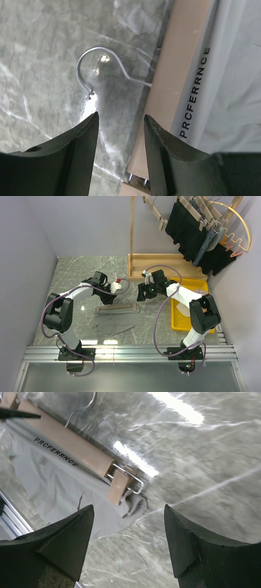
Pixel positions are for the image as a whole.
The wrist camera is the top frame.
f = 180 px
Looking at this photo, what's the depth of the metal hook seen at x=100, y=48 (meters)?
Roughly 0.170 meters from the viewpoint.
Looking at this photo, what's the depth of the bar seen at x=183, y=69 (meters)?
Roughly 0.155 meters from the viewpoint.
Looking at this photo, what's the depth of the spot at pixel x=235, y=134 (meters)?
Roughly 0.197 meters from the viewpoint.
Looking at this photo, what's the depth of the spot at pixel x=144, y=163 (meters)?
Roughly 0.178 meters from the viewpoint.
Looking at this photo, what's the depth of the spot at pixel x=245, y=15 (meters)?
Roughly 0.164 meters from the viewpoint.
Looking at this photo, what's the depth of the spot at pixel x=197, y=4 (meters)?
Roughly 0.152 meters from the viewpoint.
